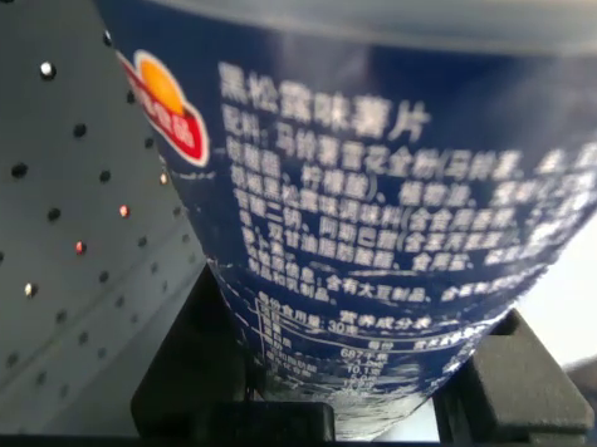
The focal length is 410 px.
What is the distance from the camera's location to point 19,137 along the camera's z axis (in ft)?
0.441

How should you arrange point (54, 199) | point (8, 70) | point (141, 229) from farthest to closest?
point (141, 229)
point (54, 199)
point (8, 70)

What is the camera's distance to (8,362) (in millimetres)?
170

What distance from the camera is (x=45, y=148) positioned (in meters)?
0.144

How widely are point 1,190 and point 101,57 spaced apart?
0.186 feet

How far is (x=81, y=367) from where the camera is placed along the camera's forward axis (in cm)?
20.9

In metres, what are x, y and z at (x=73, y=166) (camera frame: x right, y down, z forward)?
(-0.085, -0.022, 0.156)

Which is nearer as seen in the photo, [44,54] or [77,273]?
[44,54]

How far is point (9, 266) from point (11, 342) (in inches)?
1.49

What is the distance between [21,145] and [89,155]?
1.02 inches

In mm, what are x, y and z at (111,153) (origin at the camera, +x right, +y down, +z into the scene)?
(-76, -28, 168)

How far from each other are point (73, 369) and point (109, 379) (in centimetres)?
3.2

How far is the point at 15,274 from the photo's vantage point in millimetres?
155

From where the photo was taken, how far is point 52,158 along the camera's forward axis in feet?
0.483

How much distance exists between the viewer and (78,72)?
14.2 cm

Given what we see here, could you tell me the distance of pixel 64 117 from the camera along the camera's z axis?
0.475ft

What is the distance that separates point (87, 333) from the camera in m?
0.203

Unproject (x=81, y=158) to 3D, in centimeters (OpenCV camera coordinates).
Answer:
(-8.3, -2.5, 15.8)

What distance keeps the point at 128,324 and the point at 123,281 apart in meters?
0.033

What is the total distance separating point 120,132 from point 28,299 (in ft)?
0.250

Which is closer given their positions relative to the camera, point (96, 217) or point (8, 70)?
point (8, 70)

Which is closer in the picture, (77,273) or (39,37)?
(39,37)

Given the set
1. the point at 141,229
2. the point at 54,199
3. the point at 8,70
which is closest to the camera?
the point at 8,70
